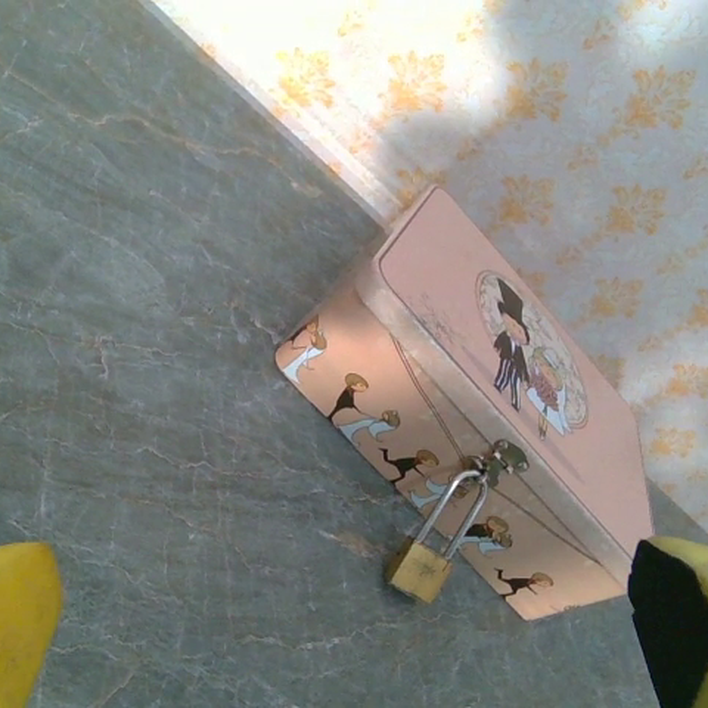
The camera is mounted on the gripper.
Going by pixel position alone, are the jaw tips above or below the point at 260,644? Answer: above
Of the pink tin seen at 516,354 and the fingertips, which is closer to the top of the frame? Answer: the pink tin seen at 516,354
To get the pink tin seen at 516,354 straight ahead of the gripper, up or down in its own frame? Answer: down
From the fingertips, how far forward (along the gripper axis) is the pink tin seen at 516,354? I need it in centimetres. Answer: ~24.8 centimetres
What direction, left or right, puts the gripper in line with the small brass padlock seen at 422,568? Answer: right
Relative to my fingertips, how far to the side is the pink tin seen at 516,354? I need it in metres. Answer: right: 0.106 metres
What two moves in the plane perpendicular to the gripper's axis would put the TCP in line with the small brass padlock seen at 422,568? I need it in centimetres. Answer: right: 4.2 centimetres, down: 15.6 centimetres
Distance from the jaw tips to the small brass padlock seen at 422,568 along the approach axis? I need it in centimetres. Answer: ~15.1 centimetres
